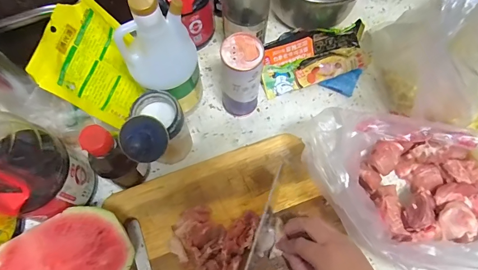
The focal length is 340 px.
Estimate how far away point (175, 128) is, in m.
0.425
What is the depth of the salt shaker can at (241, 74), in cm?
47.2
